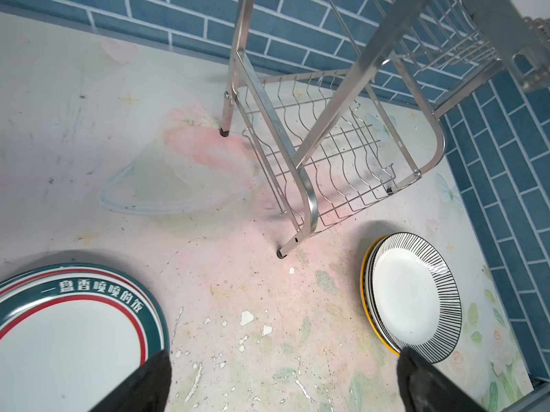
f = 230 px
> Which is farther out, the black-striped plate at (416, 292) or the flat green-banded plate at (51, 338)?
The black-striped plate lies farther out.
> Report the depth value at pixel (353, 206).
465 mm.
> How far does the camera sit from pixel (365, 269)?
About 376 mm from the camera.
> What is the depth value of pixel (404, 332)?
Pixel (404, 332) sits about 378 mm away.
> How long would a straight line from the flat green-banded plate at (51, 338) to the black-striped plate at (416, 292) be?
Just about 530 mm.
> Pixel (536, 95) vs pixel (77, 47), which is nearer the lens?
Should be pixel (77, 47).
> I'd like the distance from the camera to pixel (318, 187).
451 mm from the camera.
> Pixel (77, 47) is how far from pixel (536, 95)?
Somewhere around 908 mm.
